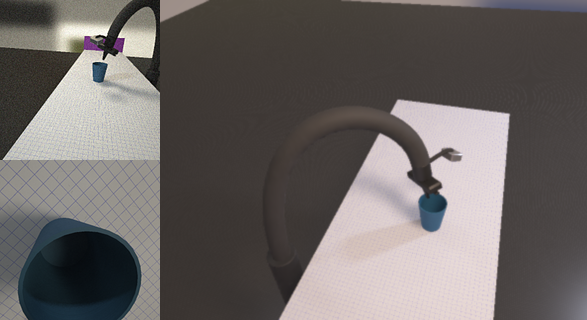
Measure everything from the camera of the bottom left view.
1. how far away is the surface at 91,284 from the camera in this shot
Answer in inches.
Around 7.9 inches.
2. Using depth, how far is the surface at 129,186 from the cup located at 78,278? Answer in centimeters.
Around 12.2 centimeters.
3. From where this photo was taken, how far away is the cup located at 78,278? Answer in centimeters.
Around 21.7 centimeters.
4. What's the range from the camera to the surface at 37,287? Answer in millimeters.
Around 173 millimeters.
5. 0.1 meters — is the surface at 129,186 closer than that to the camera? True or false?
False.
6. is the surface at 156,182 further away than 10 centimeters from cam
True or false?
True.
